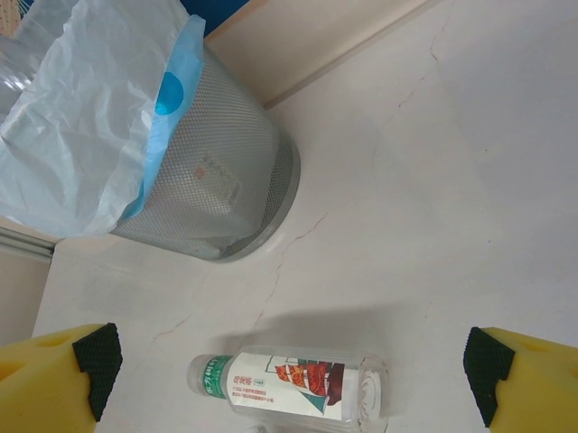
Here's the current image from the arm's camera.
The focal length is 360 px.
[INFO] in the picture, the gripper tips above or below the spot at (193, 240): below
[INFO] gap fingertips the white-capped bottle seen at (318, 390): 19 cm
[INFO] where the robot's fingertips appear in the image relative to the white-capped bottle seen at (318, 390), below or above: above
